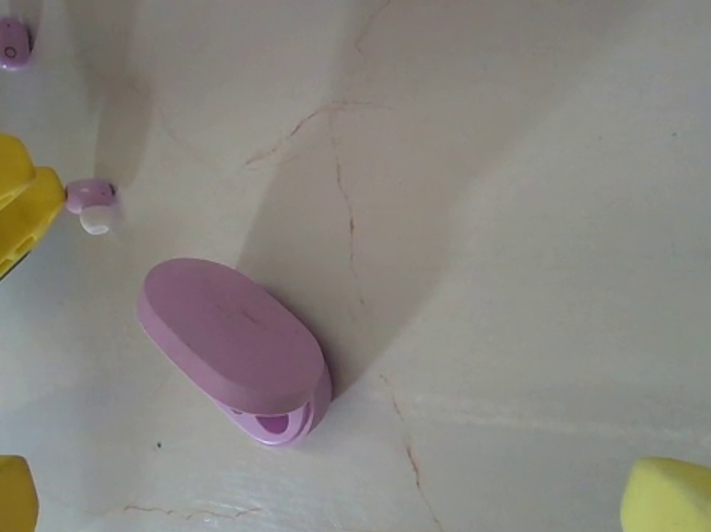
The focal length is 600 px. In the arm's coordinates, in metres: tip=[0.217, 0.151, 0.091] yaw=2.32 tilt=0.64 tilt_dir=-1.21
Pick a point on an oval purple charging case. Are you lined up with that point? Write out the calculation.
Oval purple charging case: at (241, 346)
Where the gripper would land if it went straight down: (500, 342)
Gap right in the image ≈ -0.057 m
Gap up in the image ≈ -0.001 m
Image right, in the arm's axes = (cos(yaw), sin(yaw)) = (cos(2.32), sin(2.32)) = (-0.681, 0.732)
Image up, in the arm's axes = (-sin(yaw), cos(yaw)) = (-0.732, -0.681)
Move = gap right * image right + gap up * image up = -0.057 * (-0.681, 0.732) + (-0.001) * (-0.732, -0.681) = (0.040, -0.041) m
Target = tip + move = (0.217, 0.151) + (0.040, -0.041) = (0.257, 0.110) m
Length of the move = sqrt(0.040^2 + (-0.041)^2) = 0.057 m
Lined up (within 0.02 m)? 0.057 >= 0.02, so no
